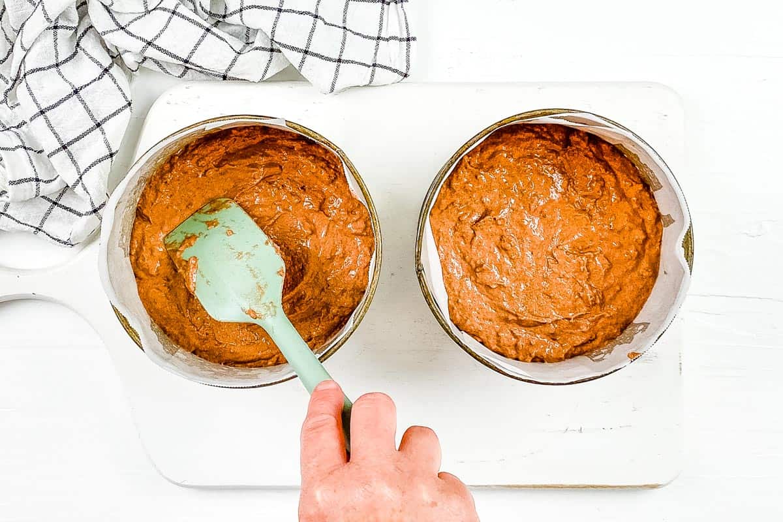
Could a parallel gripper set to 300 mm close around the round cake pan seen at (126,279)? Yes
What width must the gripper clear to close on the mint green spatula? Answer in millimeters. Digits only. 65
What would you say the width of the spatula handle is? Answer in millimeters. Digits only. 17
